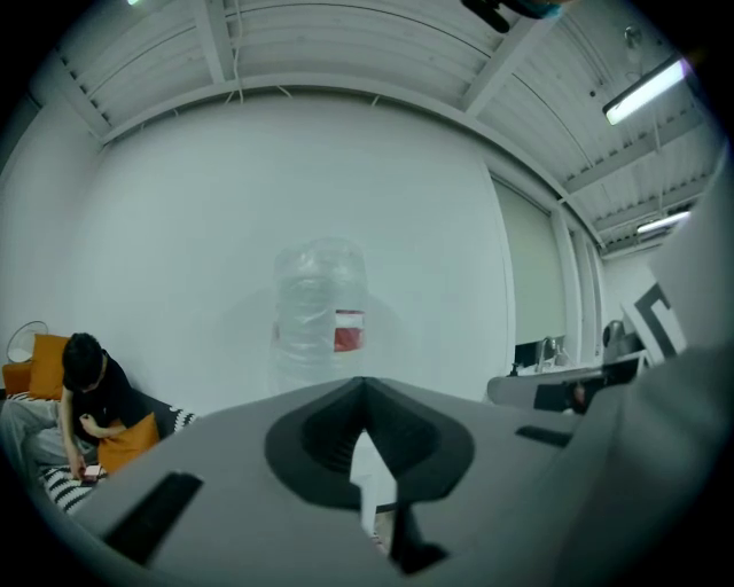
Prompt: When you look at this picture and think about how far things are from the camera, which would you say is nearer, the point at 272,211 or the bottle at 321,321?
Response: That would be the bottle at 321,321.

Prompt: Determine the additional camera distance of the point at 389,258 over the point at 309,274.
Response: Roughly 35.3 cm farther from the camera.

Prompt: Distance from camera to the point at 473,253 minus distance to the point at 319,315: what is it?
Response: 47.2 cm, approximately.

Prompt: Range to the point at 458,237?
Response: About 84.2 cm.

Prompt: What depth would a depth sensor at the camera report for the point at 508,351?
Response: 82.4 cm or so.

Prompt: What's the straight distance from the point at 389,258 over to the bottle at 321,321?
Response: 47.1 cm

